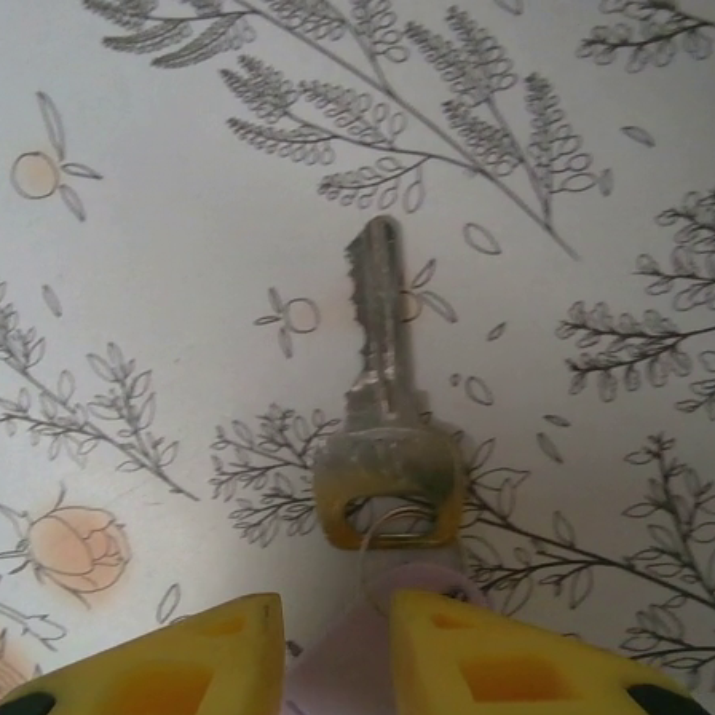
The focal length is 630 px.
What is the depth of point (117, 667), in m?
0.069
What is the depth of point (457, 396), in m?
0.099
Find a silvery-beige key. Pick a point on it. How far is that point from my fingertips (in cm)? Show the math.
Where the fingertips would meet: pixel (336, 620), depth ~ 9.3 cm
Silvery-beige key: pixel (385, 454), depth ~ 10.0 cm
Ahead = object depth - fingertip depth = 10.0 - 9.3 = 0.7 cm
Right of the fingertips ~ 0.8 cm
Down from the fingertips ~ -2.4 cm
Straight-line distance = sqrt(ahead**2 + right**2 + down**2) = sqrt(0.7**2 + 0.8**2 + (-2.4)**2) = 2.6 cm
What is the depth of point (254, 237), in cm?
10.2
